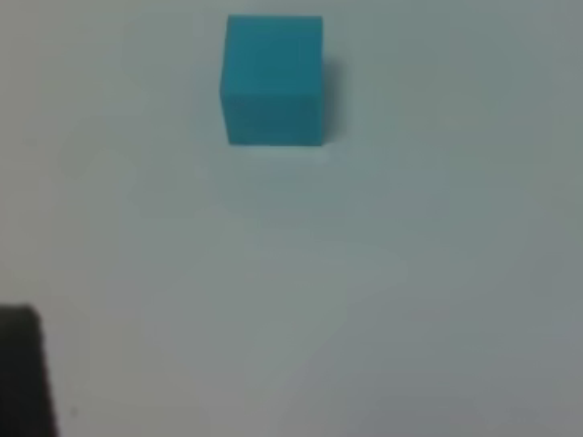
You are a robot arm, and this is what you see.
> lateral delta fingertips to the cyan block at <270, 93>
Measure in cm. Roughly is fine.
Left by 3 cm
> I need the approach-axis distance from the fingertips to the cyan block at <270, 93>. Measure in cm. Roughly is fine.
Roughly 23 cm
